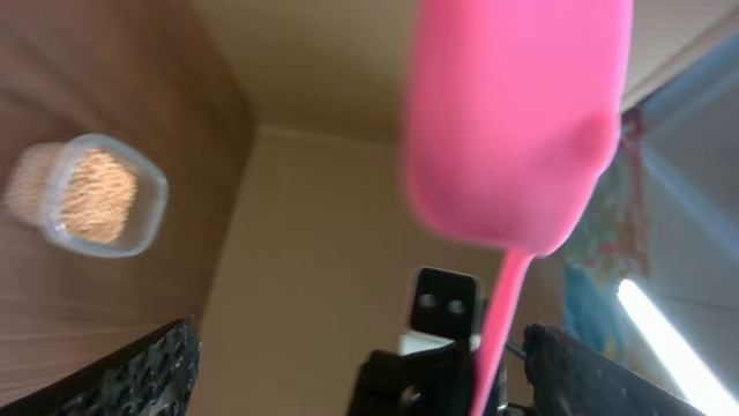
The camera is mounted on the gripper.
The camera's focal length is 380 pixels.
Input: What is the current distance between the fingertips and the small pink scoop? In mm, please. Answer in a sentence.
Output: The gap between the jaw tips and the small pink scoop is about 81 millimetres.
